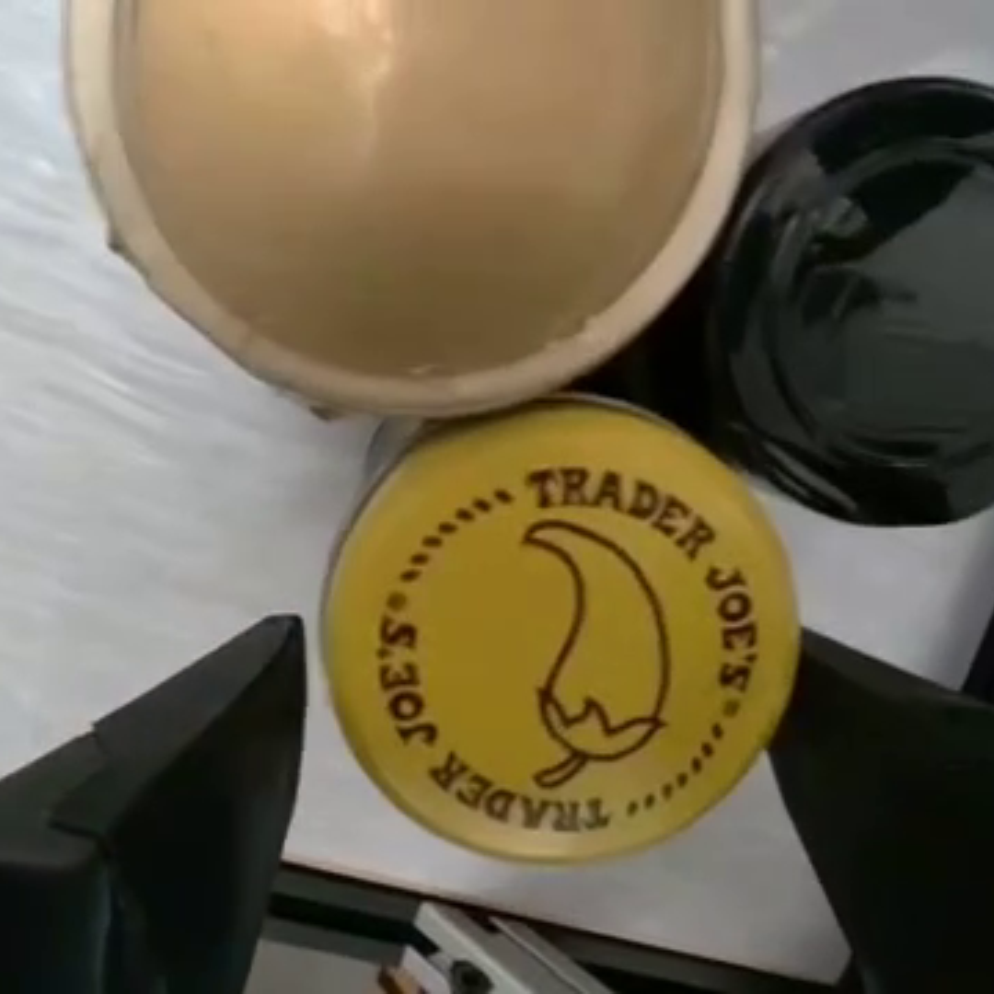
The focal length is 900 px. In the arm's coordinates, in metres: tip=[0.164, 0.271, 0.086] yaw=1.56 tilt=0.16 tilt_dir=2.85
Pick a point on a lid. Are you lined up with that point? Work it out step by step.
Lid: at (564, 630)
Where the gripper would land: (540, 652)
Gap right in the image ≈ 0.000 m
Gap up in the image ≈ 0.009 m
Image right, in the arm's axes = (cos(yaw), sin(yaw)) = (cos(1.56), sin(1.56)) = (0.011, 1.000)
Image up, in the arm's axes = (-sin(yaw), cos(yaw)) = (-1.000, 0.011)
Move = gap right × image right + gap up × image up = 0.000 × (0.011, 1.000) + 0.009 × (-1.000, 0.011) = (-0.009, 0.000) m
New position = tip + move = (0.164, 0.271) + (-0.009, 0.000) = (0.155, 0.271) m
Length of the move = √((-0.009)² + 0.000²) = 0.009 m
Lined up (within 0.02 m)? 0.009 < 0.02, so yes
